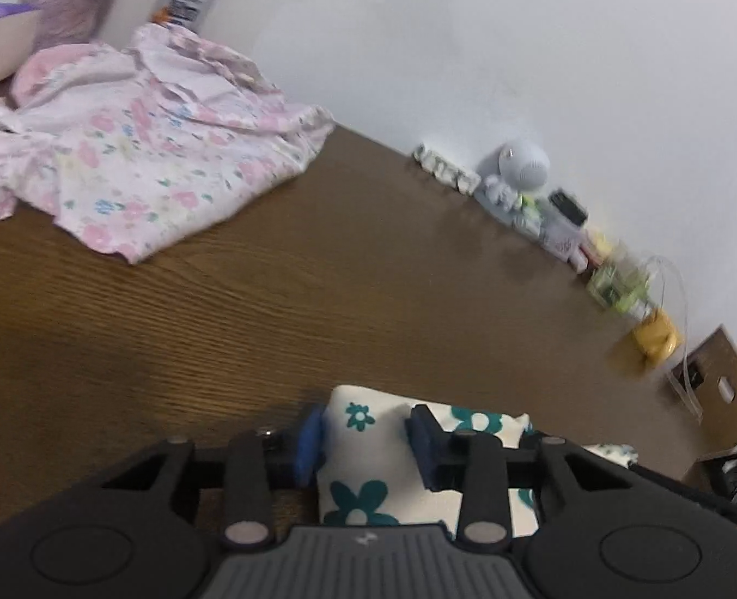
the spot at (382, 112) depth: 20.8 in
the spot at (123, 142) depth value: 7.7 in
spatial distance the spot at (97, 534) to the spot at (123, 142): 8.7 in
